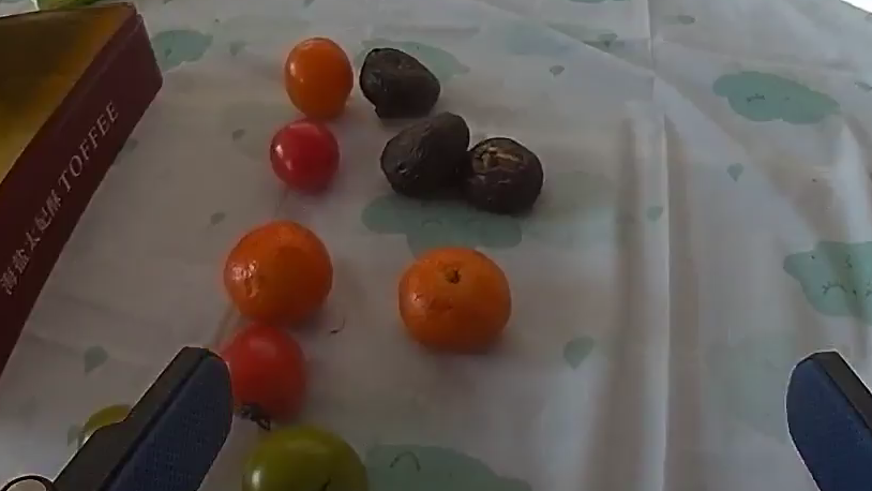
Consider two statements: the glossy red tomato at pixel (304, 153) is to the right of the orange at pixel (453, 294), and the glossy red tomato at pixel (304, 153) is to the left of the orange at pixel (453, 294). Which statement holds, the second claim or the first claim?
The second claim.

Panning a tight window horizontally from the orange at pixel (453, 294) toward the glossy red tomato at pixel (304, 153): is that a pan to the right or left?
Left.

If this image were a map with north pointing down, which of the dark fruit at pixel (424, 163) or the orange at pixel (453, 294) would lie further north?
The orange.

